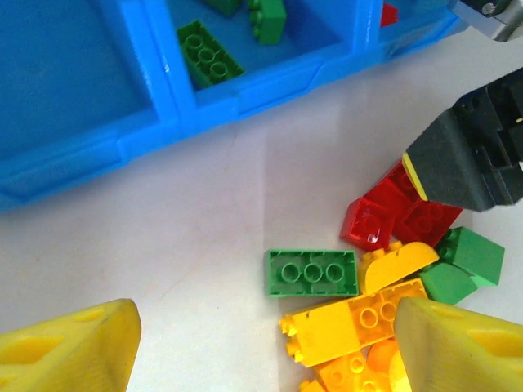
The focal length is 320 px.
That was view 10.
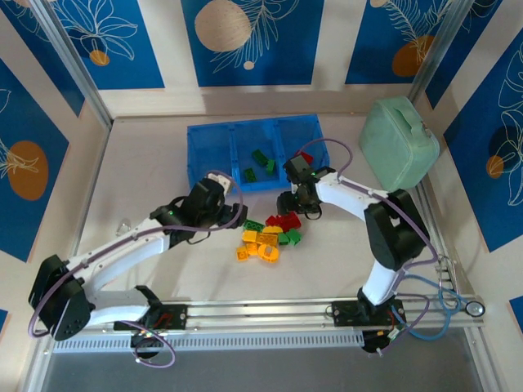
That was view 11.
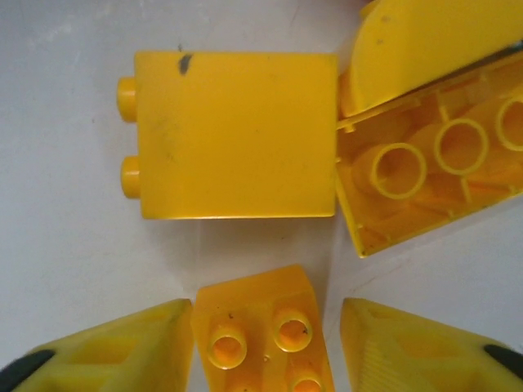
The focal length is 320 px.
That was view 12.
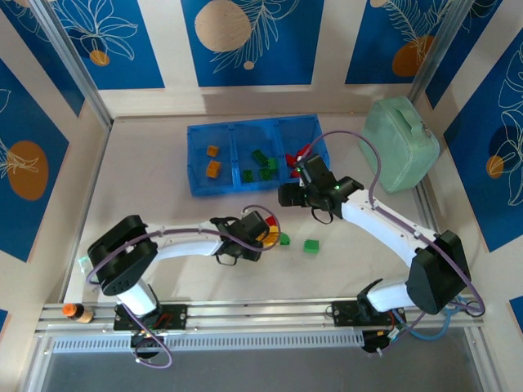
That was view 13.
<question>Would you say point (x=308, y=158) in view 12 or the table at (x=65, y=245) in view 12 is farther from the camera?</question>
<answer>The table at (x=65, y=245) in view 12.</answer>
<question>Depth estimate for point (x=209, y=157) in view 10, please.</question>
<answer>It's 10.2 in away.</answer>
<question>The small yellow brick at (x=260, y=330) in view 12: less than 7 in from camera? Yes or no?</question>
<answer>Yes.</answer>
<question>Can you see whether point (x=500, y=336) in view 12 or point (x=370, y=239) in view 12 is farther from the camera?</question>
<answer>Probably point (x=500, y=336) in view 12.</answer>
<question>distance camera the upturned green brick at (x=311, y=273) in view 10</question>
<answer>I'd say 9.1 in.</answer>
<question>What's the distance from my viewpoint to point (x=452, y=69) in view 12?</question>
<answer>That's 2.5 in.</answer>
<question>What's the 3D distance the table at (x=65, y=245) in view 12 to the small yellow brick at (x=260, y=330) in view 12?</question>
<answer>Best guess: 2.4 in.</answer>
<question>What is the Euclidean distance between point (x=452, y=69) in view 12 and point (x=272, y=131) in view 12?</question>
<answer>approx 1.5 in</answer>
